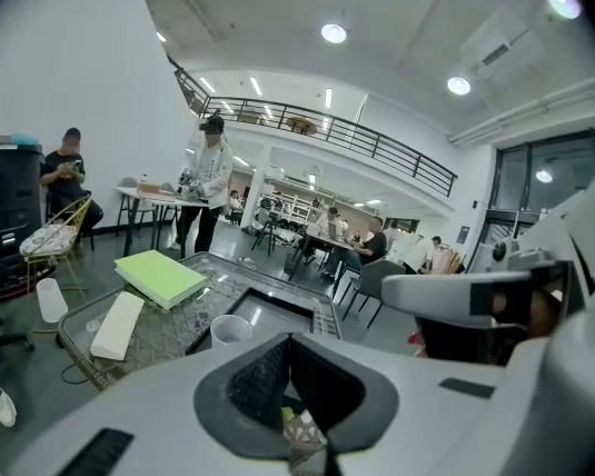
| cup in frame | yes |
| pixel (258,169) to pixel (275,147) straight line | 0.7 m |
